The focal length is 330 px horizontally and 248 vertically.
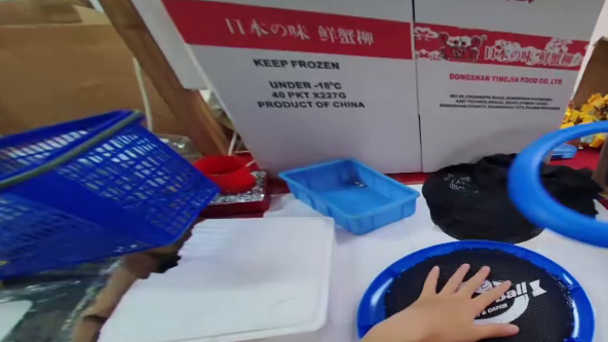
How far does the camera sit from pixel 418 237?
1.758ft

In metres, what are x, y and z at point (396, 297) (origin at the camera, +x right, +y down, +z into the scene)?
(0.083, 0.197, 0.400)

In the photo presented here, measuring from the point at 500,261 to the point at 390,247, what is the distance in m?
0.177

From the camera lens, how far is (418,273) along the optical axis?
43.0 centimetres

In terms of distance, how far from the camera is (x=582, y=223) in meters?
0.260

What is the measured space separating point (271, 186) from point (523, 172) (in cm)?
49.4

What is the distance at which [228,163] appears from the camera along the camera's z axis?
71.9 cm

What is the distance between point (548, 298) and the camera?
0.329m

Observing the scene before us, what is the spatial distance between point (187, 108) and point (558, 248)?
2.088 ft

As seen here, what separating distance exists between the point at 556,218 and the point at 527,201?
0.050 m

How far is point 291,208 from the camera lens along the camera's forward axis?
66.3cm

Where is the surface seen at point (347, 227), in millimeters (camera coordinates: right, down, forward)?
(47, 109, 573)

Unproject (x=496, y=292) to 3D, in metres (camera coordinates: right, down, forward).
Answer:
(0.205, 0.194, 0.362)

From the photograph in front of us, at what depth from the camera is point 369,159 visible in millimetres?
715

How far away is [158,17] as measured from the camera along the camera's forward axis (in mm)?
615

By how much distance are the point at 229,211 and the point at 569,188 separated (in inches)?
36.66

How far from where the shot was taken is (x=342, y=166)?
0.715 m
